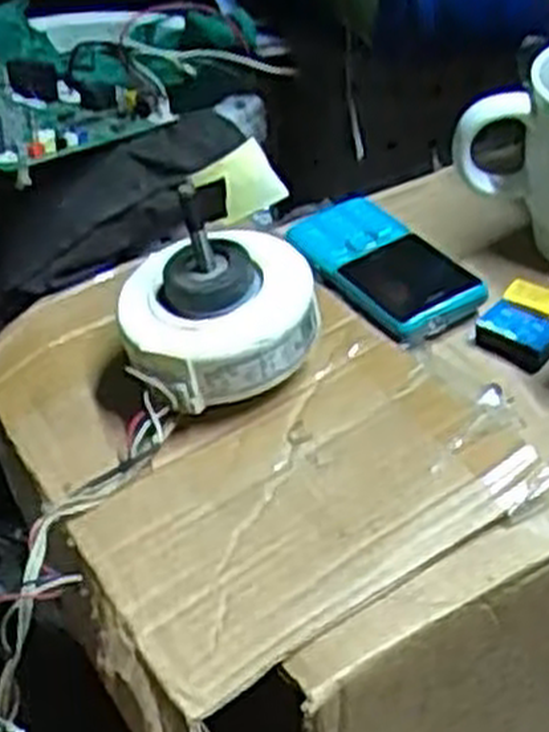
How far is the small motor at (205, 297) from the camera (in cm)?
48.0
